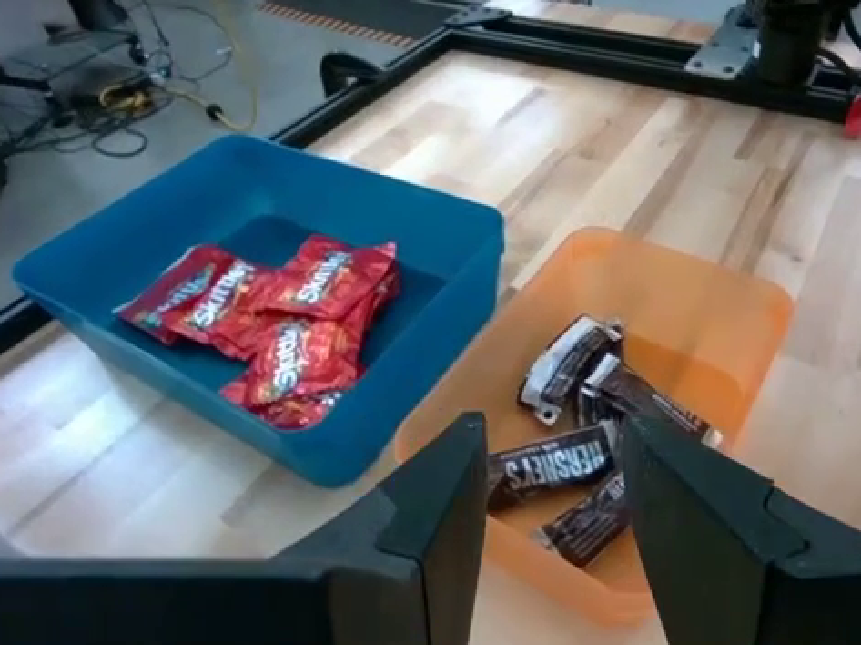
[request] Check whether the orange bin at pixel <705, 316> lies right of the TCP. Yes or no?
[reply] yes
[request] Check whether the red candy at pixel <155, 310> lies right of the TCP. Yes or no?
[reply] no
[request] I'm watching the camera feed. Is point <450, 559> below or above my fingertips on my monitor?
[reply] below
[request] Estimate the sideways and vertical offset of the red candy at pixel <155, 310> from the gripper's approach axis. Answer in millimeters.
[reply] left: 246 millimeters, then down: 66 millimeters
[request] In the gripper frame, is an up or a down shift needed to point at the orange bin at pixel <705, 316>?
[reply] down
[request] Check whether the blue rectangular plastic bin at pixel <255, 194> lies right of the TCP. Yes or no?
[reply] no
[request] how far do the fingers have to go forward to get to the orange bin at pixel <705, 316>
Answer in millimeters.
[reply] ~228 millimeters
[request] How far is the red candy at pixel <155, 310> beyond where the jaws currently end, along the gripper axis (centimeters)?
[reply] ~28.2 centimeters
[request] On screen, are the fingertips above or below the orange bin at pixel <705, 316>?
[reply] below
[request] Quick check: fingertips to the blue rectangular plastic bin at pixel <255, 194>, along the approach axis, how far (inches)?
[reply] ~15.2 inches
